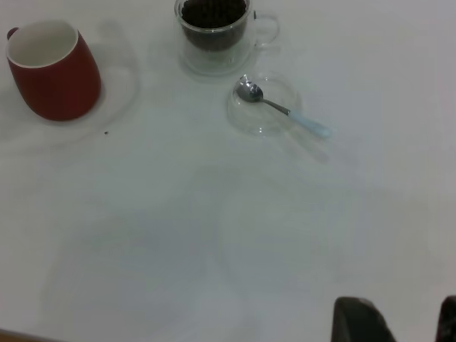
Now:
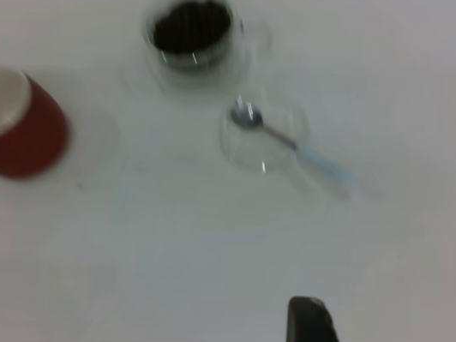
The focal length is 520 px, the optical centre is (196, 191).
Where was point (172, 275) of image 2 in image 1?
[171, 201]
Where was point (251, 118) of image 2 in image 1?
[253, 92]
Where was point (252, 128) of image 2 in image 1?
[253, 100]
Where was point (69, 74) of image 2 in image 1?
[104, 51]
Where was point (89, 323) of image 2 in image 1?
[96, 231]
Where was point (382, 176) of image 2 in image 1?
[352, 144]
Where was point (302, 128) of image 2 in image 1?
[291, 106]
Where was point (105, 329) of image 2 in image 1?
[109, 236]
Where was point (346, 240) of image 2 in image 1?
[318, 187]
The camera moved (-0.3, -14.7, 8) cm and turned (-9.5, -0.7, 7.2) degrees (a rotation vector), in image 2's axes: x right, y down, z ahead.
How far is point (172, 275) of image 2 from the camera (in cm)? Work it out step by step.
Same point in image 1: (171, 201)
Lens distortion: small
With the camera's turn undone = (171, 201) rotated by (9.5, 0.7, -7.2) degrees = (173, 117)
Disparity in y = 117 - 275 = -158 px
Pixels from centre = 117 - 191 = -74 px
Depth = (focal length · move down - pixels from centre · move ahead) / disparity = (520 · (-14.7) - (-74) · 8) / (-158) = (-7644 - (-592)) / (-158) = -7052 / (-158) = 44.6 cm
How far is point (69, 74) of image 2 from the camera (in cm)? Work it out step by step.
Same point in image 1: (104, 51)
Lens distortion: small
With the camera's turn undone = (104, 51) rotated by (9.5, 0.7, -7.2) degrees = (82, -33)
Disparity in y = -33 - 74 = -107 px
Pixels from centre = -33 - 191 = -224 px
Depth = (focal length · move down - pixels from centre · move ahead) / disparity = (520 · (-14.7) - (-224) · 8) / (-107) = (-7644 - (-1792)) / (-107) = -5852 / (-107) = 54.7 cm
